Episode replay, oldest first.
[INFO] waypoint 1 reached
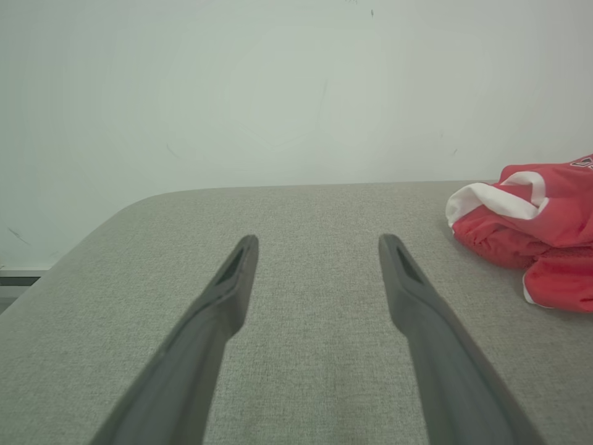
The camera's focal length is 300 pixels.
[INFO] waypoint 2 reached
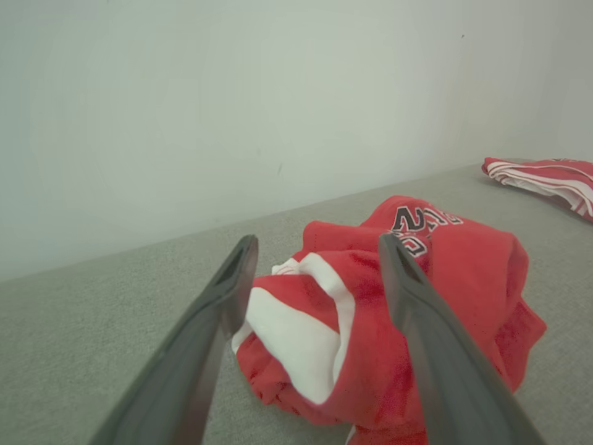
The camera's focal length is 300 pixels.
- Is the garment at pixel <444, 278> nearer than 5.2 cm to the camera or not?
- no
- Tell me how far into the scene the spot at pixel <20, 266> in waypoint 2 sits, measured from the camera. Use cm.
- 43.8 cm
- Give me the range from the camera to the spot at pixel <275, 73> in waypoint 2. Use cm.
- 46.5 cm
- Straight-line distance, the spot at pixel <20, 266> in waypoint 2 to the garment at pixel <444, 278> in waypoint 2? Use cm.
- 56.0 cm
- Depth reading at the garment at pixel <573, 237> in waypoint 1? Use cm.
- 20.3 cm
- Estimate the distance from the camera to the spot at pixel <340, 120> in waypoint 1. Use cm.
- 59.8 cm
